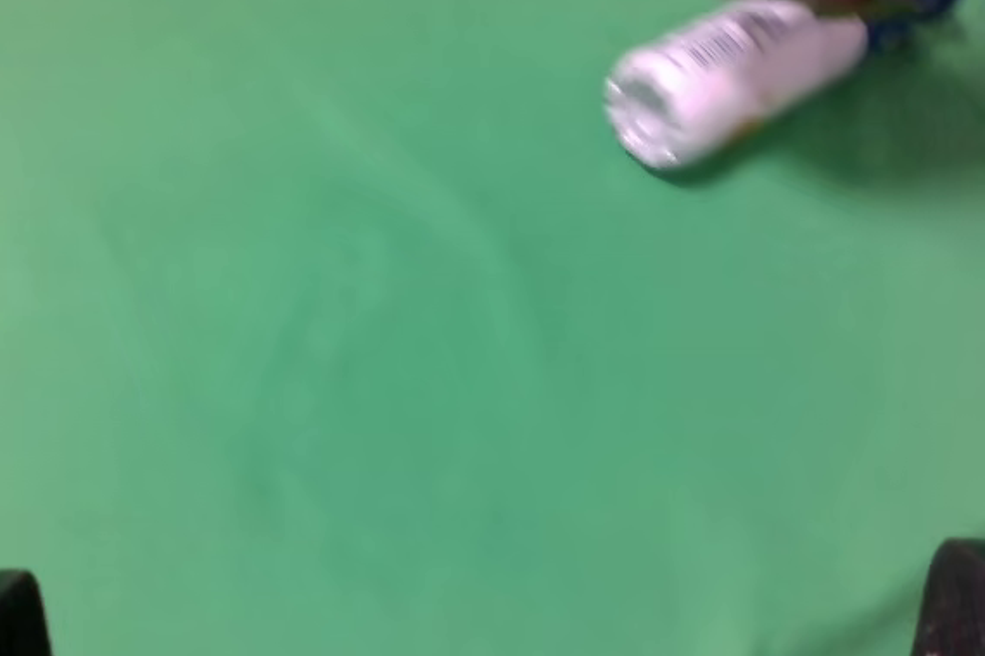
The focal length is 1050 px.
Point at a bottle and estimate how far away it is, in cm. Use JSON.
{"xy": [686, 94], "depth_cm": 41.0}
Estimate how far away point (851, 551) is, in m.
0.375
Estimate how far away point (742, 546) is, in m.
0.372
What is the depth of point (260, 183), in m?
0.430
